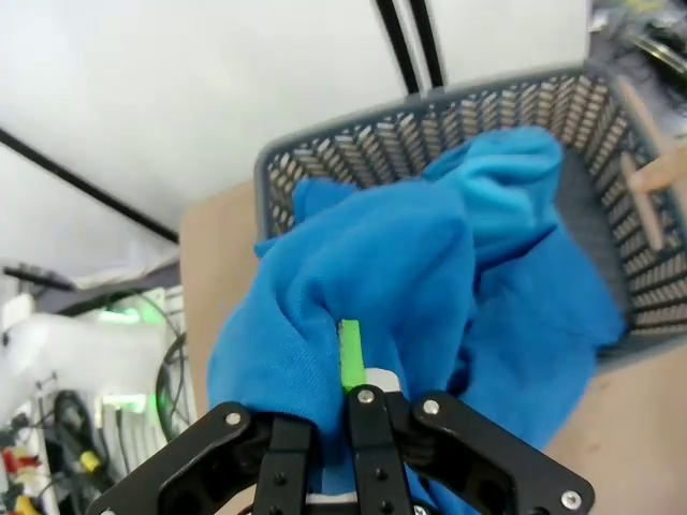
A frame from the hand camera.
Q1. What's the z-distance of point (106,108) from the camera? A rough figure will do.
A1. Roughly 62 cm.

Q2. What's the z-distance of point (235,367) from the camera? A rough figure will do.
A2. Roughly 11 cm.

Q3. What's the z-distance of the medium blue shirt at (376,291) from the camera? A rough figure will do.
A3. Roughly 14 cm.

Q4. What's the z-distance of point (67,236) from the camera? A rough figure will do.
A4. Roughly 114 cm.

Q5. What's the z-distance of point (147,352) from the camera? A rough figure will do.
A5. Roughly 58 cm.

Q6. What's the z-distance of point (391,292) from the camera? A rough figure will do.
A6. Roughly 15 cm.

